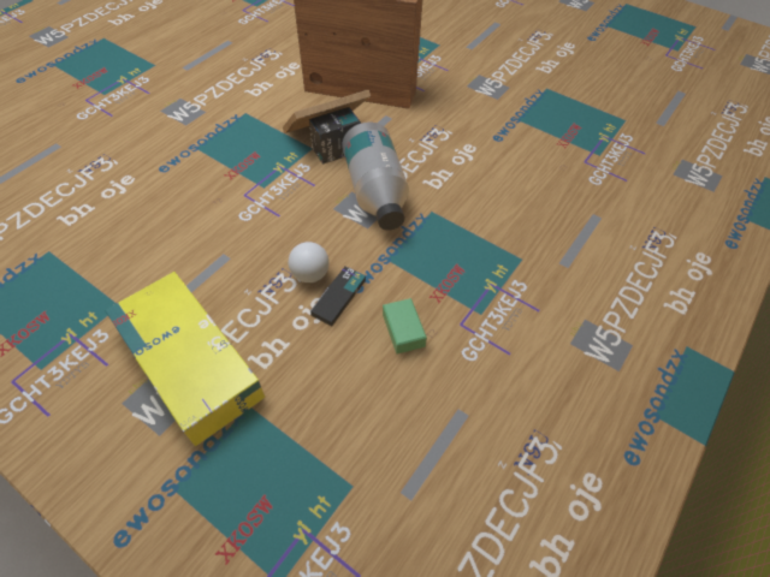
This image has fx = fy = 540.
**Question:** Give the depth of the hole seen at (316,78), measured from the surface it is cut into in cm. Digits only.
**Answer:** 0.8

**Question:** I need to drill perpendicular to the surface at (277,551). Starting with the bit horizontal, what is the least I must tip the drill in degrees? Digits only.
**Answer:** 90

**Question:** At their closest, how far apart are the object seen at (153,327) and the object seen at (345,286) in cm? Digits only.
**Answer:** 8.5

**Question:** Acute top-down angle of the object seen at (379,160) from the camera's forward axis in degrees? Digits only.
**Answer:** 14

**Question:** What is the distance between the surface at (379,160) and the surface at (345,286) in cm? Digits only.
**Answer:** 15.1

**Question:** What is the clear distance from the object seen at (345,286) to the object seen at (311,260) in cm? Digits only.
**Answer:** 1.1

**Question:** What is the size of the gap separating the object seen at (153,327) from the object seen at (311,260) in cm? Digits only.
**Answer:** 9.5

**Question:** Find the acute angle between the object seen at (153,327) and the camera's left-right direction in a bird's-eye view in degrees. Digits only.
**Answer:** 50

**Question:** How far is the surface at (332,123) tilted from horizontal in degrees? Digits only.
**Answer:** 1

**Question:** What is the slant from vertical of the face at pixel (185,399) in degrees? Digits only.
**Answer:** 90

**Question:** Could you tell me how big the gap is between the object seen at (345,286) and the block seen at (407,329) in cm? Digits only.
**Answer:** 3.7

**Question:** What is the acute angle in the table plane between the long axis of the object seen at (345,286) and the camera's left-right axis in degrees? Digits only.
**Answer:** 60

